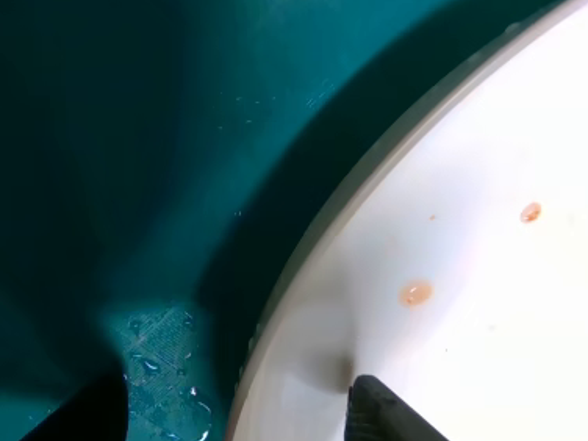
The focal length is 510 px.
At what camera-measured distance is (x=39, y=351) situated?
8.6 centimetres

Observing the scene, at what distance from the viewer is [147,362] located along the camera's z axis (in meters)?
0.09

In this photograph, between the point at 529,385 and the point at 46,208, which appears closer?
the point at 46,208

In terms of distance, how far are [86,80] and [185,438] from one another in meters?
0.07

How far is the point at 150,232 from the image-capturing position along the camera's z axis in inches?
3.28

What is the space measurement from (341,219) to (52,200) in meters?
0.05

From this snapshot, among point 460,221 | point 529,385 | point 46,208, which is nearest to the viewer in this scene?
point 46,208

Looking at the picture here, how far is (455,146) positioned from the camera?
9.0 cm

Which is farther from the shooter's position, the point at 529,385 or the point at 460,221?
the point at 529,385

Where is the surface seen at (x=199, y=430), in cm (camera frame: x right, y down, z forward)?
(-2.0, 4.3, 10.2)

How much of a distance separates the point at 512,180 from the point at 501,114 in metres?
0.01

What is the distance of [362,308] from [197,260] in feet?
0.11

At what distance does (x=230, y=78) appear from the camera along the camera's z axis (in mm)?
78

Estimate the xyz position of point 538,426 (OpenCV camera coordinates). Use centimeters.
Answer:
(5.8, 4.9, 12.7)

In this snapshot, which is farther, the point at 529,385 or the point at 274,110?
the point at 529,385

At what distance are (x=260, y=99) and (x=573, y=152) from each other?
0.196ft

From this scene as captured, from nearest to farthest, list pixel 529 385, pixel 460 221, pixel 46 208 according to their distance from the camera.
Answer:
pixel 46 208 → pixel 460 221 → pixel 529 385

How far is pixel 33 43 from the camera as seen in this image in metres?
0.07

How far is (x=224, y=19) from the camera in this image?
7.4cm

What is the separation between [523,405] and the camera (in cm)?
12.3

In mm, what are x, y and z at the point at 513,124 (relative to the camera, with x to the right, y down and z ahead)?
(38, -17, 92)

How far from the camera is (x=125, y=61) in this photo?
0.07m

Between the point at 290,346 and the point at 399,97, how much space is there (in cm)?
4.8
